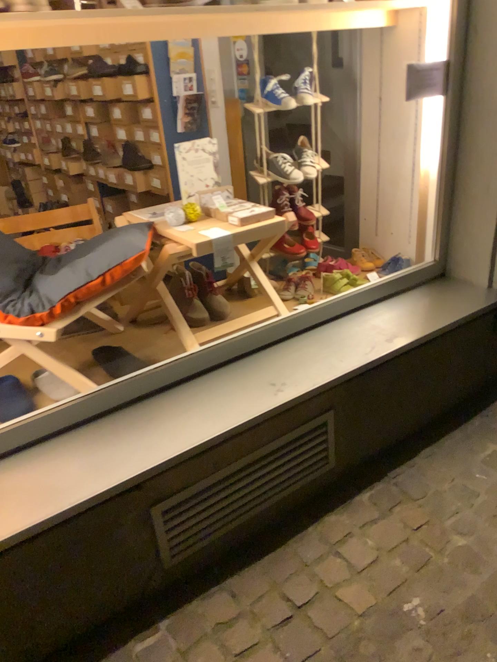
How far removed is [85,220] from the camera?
2.62 metres

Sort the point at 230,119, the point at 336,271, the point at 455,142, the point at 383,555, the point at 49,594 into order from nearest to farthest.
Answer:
the point at 49,594 < the point at 383,555 < the point at 455,142 < the point at 336,271 < the point at 230,119

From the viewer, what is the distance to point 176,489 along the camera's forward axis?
1.43 meters

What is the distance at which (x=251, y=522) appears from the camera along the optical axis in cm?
165

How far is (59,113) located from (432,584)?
387 centimetres

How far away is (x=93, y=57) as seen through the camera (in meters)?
3.33

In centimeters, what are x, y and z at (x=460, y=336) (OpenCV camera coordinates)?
(78, 5, 200)

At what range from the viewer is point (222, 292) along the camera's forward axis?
228cm

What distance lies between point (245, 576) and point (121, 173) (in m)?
2.68

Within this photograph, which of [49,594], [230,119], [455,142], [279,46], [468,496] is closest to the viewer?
[49,594]

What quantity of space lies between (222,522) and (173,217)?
968mm

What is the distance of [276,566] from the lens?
1.55m

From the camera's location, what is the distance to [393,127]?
2.24 metres

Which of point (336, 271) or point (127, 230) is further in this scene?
point (336, 271)

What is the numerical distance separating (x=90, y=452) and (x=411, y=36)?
1.85 metres

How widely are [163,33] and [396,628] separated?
1.75 meters

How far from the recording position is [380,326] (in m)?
1.91

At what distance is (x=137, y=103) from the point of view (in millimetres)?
3152

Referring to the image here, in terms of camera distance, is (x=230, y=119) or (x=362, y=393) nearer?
(x=362, y=393)

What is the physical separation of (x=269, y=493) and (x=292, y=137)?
1933mm

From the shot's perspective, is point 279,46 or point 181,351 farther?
point 279,46

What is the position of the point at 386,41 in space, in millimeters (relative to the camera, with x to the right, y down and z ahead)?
(537, -1098, 2121)

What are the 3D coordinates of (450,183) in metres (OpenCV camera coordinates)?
(0.79, -0.54, 2.12)
